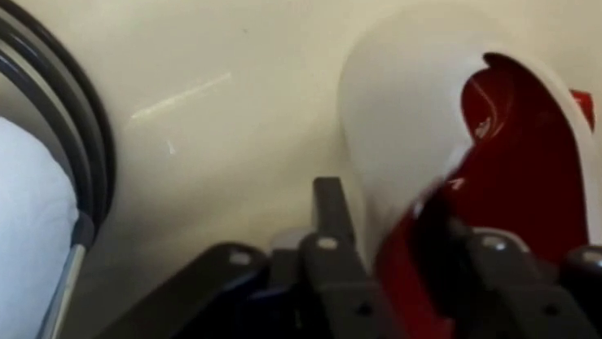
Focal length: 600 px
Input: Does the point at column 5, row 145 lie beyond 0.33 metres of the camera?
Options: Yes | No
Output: No
